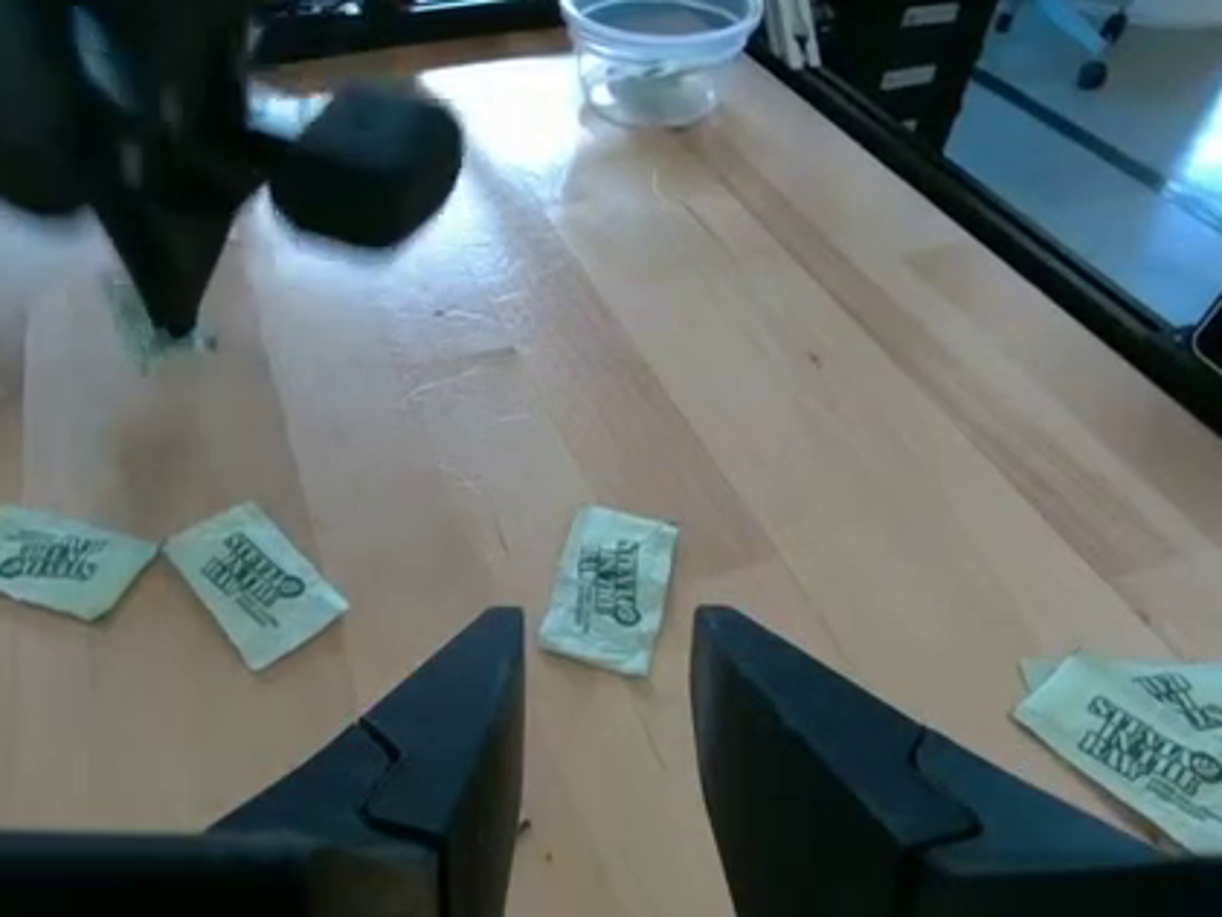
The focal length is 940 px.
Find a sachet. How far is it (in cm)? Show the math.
Position in the image: (608, 590)
Edges: (558, 572), (667, 604)
Span in the image = sqrt((667 - 558)**2 + (604 - 572)**2) = 114 px
Physical span ~ 3.5 cm
Depth = focal length * physical span / span in the image = 940 * 3.5 / 114 = 28.9 cm
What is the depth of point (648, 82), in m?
0.496
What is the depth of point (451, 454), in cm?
33.6
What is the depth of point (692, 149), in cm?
49.2
